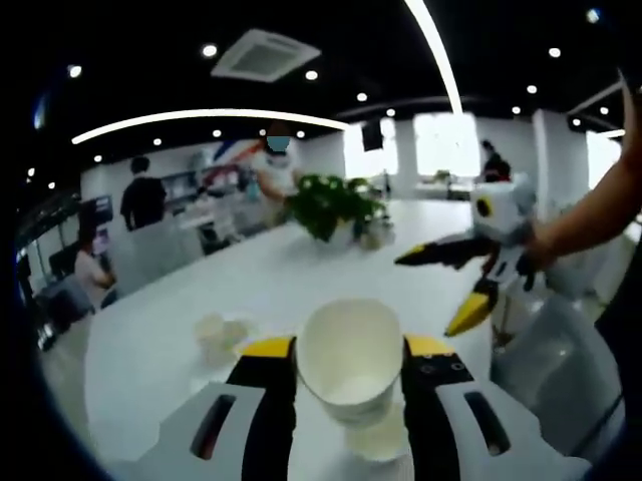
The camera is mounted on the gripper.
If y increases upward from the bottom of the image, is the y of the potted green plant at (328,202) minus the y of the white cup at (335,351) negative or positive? positive
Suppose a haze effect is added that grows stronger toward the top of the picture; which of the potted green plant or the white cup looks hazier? the potted green plant
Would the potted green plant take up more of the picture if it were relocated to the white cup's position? yes
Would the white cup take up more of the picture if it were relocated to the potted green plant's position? no
